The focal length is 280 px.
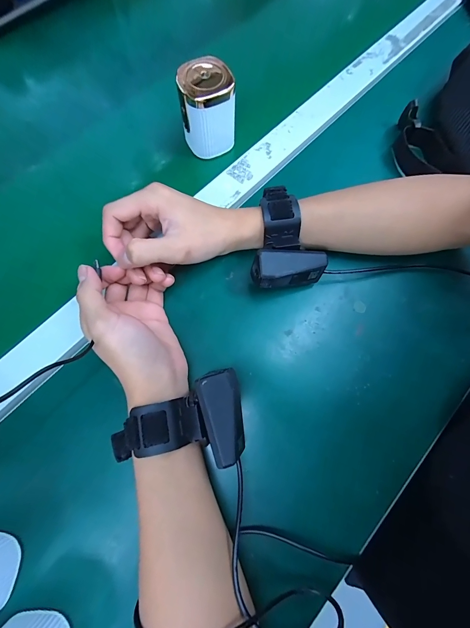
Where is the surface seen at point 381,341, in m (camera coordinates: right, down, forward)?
(0.146, 0.028, 0.278)

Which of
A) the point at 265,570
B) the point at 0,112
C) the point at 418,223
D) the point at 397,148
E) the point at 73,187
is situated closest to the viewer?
the point at 265,570

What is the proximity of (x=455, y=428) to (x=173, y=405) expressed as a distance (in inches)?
10.12

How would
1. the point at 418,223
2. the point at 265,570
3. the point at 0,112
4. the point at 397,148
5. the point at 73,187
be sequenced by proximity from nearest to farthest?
the point at 265,570
the point at 418,223
the point at 397,148
the point at 0,112
the point at 73,187

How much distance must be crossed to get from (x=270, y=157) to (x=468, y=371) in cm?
31.2

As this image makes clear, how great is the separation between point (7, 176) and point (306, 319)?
658 mm

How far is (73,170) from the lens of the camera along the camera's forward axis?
60.6cm

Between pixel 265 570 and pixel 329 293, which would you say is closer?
pixel 265 570

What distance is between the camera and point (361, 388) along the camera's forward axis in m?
0.265

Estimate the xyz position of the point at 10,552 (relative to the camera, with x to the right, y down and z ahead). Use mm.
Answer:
(-175, 185, 217)

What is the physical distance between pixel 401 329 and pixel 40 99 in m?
0.697

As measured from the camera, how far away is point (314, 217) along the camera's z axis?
0.854 feet

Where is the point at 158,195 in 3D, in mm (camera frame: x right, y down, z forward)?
(-62, -96, 227)

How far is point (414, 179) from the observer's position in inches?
10.59

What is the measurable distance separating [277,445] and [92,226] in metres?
0.669

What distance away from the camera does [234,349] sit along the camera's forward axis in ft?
0.911

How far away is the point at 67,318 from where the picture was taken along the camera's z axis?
11.01 inches

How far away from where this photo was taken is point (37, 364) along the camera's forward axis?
0.259 meters

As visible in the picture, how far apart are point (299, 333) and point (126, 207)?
0.640 feet

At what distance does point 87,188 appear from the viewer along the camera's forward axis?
63.5 centimetres

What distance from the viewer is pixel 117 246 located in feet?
0.802

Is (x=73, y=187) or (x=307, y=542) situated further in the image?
(x=73, y=187)
